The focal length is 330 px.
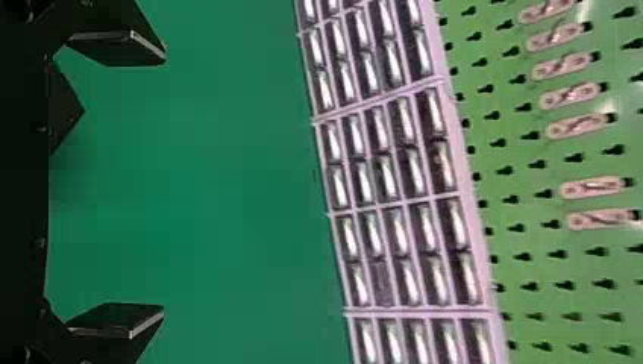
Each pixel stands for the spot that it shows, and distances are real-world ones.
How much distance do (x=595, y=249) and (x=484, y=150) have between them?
0.743ft

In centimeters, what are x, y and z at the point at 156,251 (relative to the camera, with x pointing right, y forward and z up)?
(-17.9, 35.1, -7.1)

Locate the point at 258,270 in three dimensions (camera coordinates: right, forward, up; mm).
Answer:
(-87, 441, -115)

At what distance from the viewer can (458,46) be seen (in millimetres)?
598

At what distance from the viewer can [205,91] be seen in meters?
0.427

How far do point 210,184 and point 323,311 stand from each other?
0.268m

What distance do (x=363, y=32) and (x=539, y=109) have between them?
31.7 centimetres

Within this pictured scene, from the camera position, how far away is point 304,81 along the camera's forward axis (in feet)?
1.916

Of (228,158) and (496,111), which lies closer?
(228,158)

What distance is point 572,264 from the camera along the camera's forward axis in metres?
0.516

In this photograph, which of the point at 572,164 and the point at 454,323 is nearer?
the point at 454,323

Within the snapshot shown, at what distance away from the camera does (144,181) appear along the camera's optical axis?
35.4 centimetres

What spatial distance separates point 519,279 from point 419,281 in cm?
20.3

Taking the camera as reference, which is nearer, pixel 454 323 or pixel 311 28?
pixel 454 323

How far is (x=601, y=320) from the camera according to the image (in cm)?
49.8

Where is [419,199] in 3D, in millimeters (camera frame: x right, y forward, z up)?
(142, 483, -21)

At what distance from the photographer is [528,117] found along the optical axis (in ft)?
1.783

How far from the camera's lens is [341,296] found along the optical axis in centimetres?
55.1

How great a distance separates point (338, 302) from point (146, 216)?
0.332m

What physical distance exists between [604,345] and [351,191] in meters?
0.452

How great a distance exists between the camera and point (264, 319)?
1.433 feet
